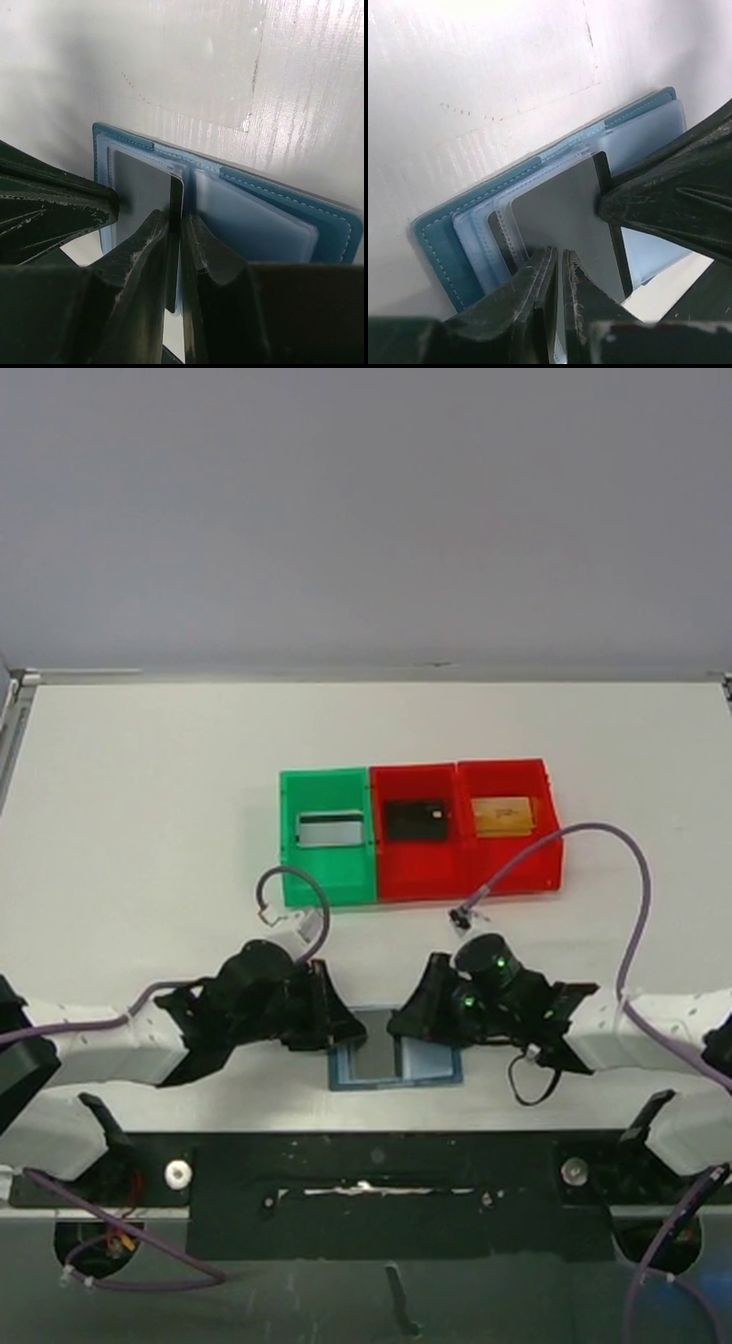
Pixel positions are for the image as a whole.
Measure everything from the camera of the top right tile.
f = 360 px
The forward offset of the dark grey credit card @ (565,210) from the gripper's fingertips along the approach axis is 0.021m.
